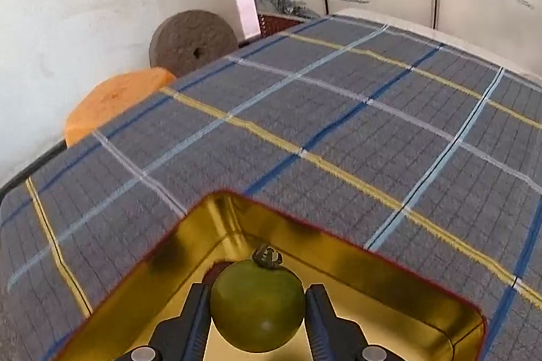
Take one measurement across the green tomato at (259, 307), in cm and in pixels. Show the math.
Actual span: about 3.4 cm
Endpoints: (239, 260), (277, 348)
Apparent span = sqrt((277 - 239)^2 + (348 - 260)^2) = 96 px
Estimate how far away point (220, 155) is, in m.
0.294
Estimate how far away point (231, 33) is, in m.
1.477
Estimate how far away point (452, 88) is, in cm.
31.3
